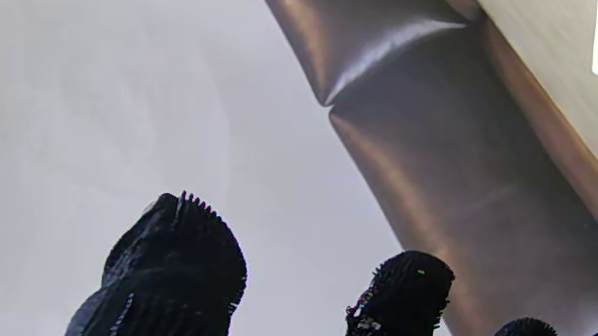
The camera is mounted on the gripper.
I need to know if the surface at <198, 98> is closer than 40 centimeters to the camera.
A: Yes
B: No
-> B
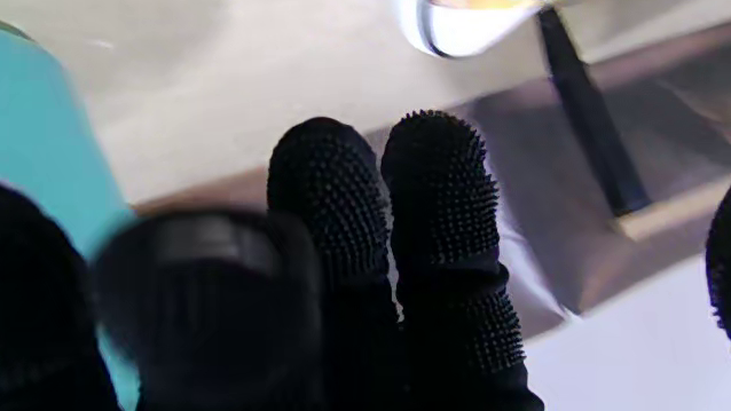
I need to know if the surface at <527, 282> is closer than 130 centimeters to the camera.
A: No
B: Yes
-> B
